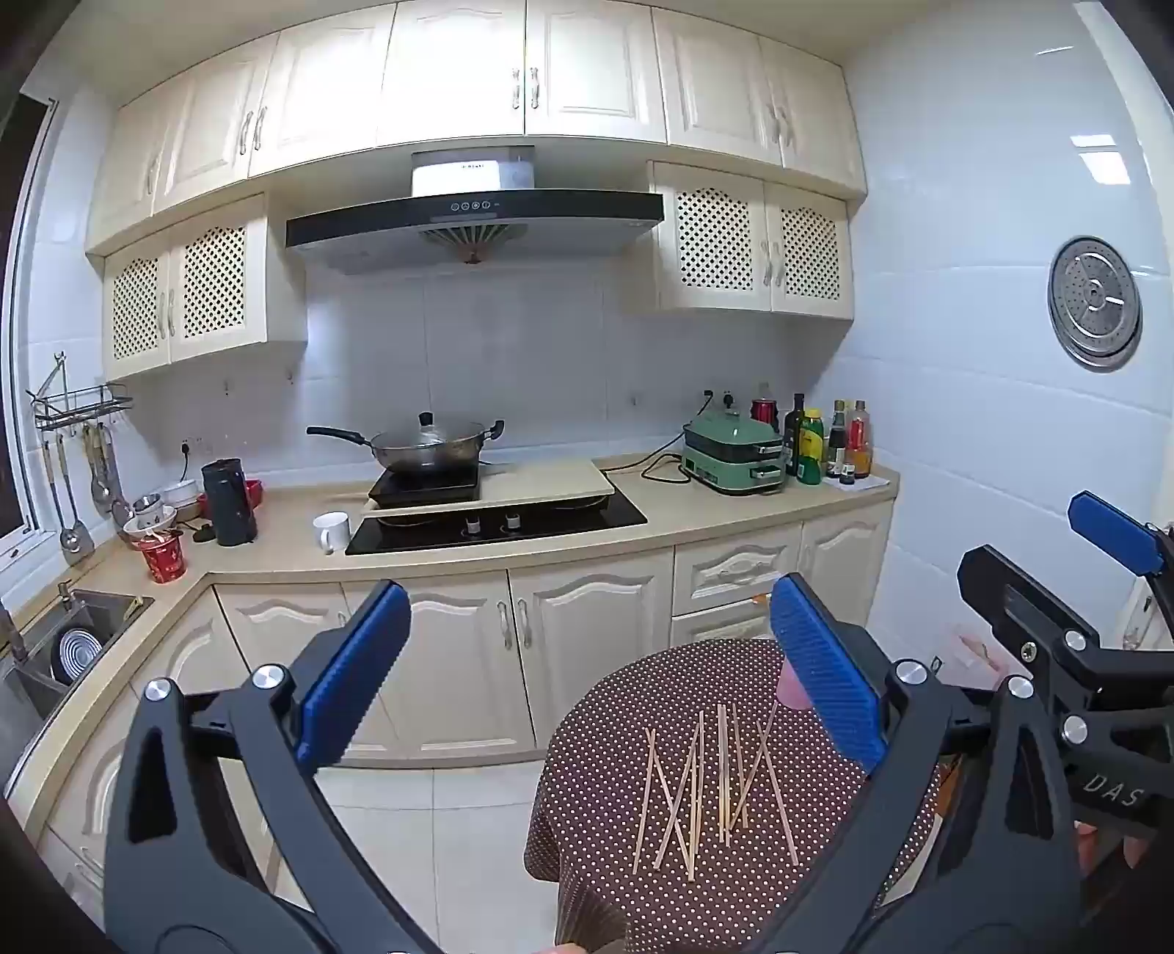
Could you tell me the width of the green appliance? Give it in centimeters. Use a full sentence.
The physical width of the green appliance comes out to 24 centimetres.
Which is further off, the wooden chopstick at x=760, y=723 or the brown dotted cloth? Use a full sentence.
Between the brown dotted cloth and the wooden chopstick at x=760, y=723, the one that lies farther from the camera is the wooden chopstick.
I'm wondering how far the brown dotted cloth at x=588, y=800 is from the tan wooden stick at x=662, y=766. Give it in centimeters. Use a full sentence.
As the crow flies, the tan wooden stick at x=662, y=766 to the brown dotted cloth at x=588, y=800 is 11 centimetres.
